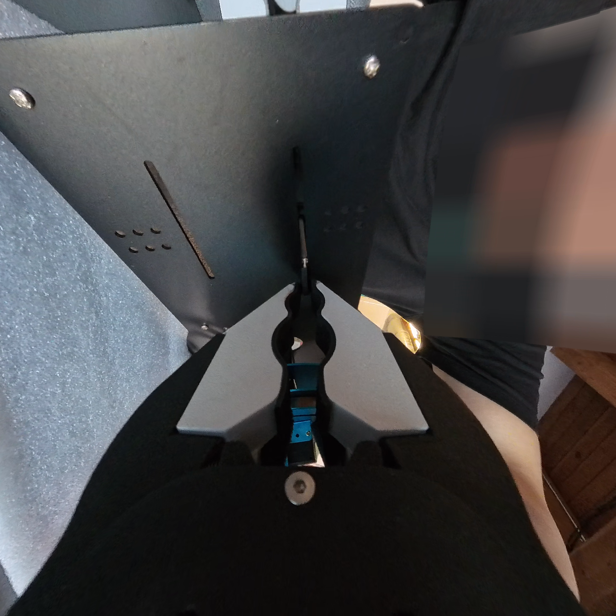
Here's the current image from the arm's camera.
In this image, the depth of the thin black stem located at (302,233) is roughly 4.9 in.
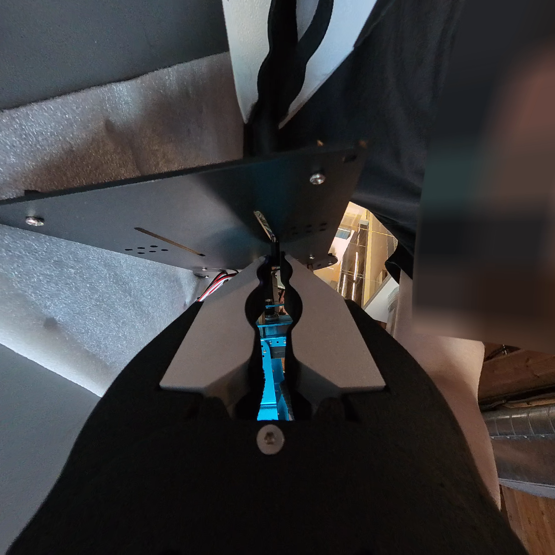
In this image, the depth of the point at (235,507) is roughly 1.6 in.
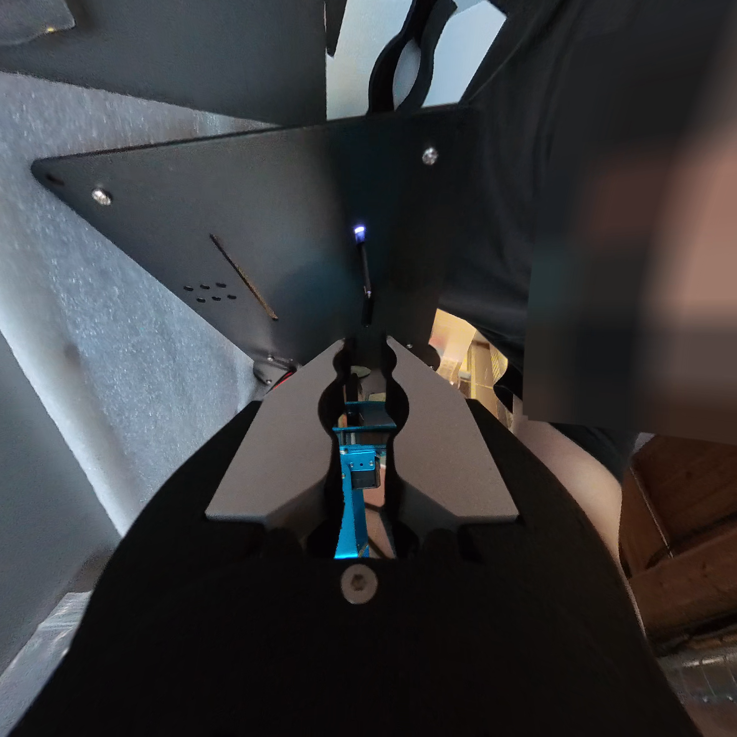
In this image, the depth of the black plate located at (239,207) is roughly 4.2 in.
